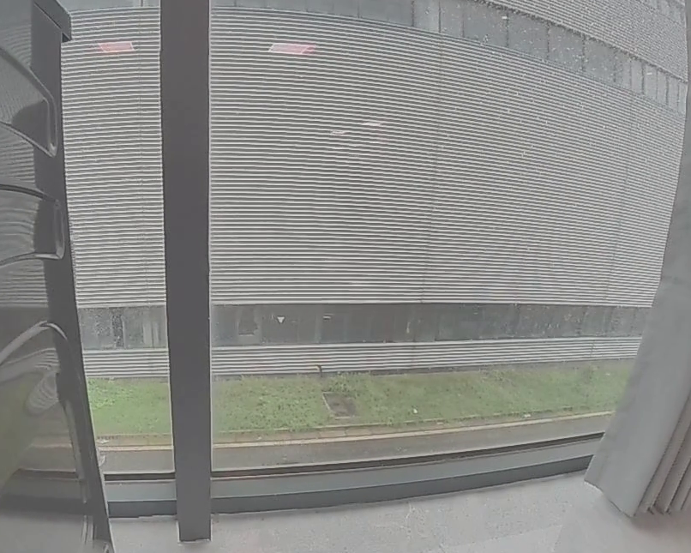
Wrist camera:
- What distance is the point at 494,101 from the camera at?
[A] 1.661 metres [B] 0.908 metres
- [B] 0.908 metres
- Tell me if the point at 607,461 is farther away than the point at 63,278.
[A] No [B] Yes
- [B] Yes
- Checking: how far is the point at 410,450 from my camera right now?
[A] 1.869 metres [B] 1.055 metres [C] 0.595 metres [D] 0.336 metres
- [B] 1.055 metres
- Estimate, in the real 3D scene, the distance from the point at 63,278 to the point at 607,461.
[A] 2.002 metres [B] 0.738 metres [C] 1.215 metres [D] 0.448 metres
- [C] 1.215 metres
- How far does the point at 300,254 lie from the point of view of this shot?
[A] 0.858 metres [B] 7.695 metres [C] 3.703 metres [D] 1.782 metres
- [A] 0.858 metres
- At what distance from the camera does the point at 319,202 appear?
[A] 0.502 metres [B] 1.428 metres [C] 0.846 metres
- [C] 0.846 metres
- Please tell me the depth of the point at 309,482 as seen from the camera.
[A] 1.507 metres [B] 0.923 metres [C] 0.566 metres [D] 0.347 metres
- [B] 0.923 metres
